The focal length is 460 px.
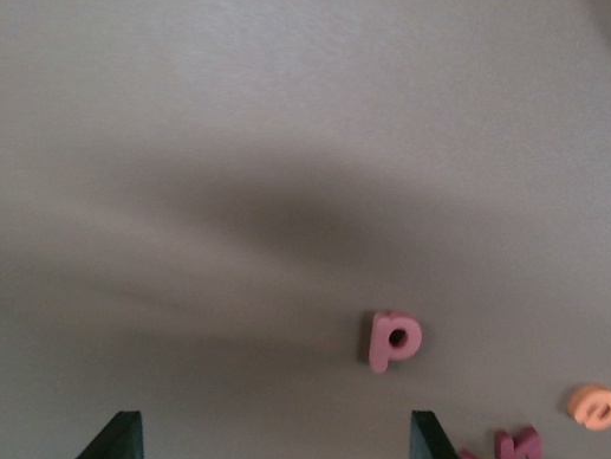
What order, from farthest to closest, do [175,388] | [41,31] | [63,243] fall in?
[175,388], [63,243], [41,31]

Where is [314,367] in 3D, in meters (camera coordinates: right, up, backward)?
(0.005, -0.075, -0.248)

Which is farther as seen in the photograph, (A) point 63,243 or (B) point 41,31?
(A) point 63,243

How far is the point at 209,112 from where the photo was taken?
0.694ft

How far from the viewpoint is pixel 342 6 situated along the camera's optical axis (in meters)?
0.203

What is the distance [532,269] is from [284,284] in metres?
0.131

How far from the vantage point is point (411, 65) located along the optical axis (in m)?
0.210

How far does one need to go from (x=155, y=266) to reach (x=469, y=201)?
160 millimetres

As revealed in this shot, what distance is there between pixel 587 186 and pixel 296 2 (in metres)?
0.167

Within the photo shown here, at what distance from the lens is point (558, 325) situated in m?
0.249

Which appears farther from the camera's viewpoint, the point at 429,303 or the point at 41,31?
the point at 429,303

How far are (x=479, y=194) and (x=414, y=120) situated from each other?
5.0 cm

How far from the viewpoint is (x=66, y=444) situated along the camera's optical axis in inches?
9.99

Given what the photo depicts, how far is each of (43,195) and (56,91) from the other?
0.049 m

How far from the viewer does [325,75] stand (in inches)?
8.26

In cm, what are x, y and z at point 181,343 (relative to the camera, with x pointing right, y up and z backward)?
(-6.6, -6.1, -24.1)

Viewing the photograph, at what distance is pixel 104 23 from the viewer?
0.200m

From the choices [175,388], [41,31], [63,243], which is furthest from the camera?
[175,388]

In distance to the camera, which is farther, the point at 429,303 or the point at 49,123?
the point at 429,303

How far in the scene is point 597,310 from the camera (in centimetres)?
24.8

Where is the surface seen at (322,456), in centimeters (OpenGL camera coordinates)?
(1.0, -13.4, -26.4)

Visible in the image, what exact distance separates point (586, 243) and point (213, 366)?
0.208m

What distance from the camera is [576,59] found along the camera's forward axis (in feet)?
0.698
